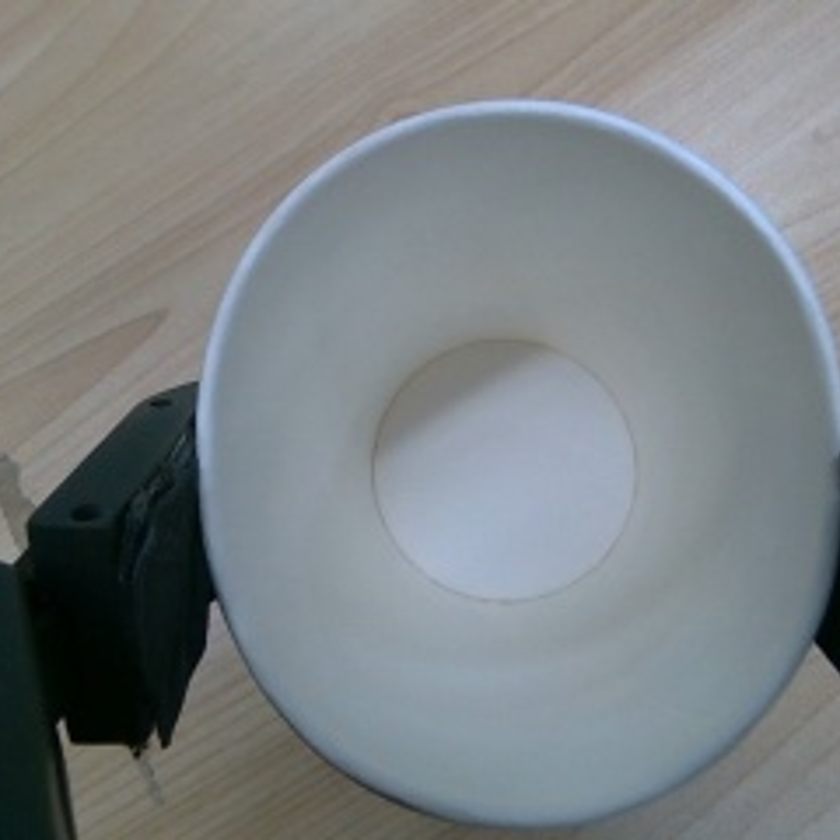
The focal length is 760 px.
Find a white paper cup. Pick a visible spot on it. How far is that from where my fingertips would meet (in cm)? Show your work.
Where the fingertips would meet: pixel (480, 433), depth ≈ 11.2 cm
White paper cup: pixel (523, 414), depth ≈ 13.3 cm
Forward = object depth - fingertip depth = 13.3 - 11.2 = 2.1 cm
Right of the fingertips ≈ 0.9 cm
Down from the fingertips ≈ -0.3 cm
Straight-line distance = √(forward² + right² + down²) = √(2.1² + 0.9² + (-0.3)²) = 2.3 cm
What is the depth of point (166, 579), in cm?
7.9
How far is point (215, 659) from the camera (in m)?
0.168
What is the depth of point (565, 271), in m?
0.108
